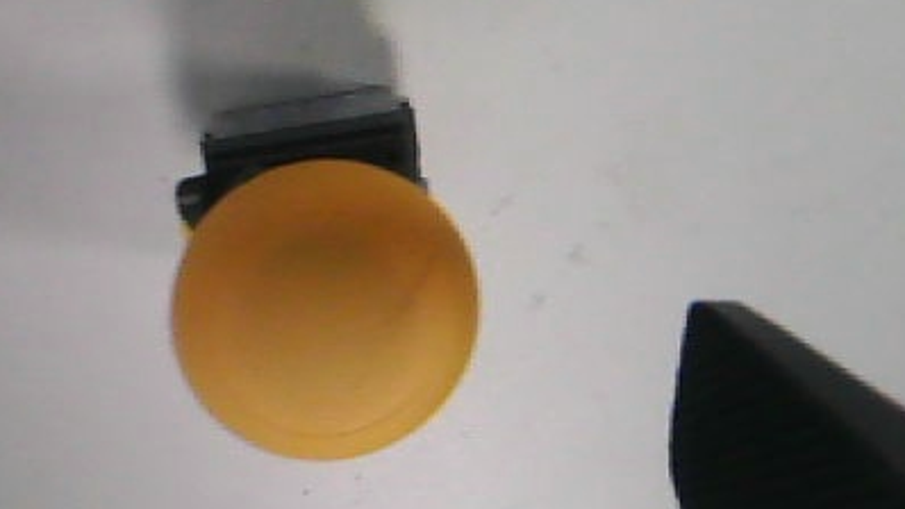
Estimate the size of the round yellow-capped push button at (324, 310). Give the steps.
Physical size ≈ 4.0 cm
Edge pixels: (171, 310), (480, 310)
Size in the image = 480 - 171 = 309 px
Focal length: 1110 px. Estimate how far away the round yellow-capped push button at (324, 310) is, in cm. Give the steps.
Distance = focal length · physical size / size in the image = 1110 · 4.0 / 309 = 14.4 cm
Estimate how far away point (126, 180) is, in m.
0.217
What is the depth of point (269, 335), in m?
0.143
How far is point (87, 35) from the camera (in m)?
0.213
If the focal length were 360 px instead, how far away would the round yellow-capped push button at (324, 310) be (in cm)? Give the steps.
Distance = focal length · physical size / size in the image = 360 · 4.0 / 309 = 4.7 cm
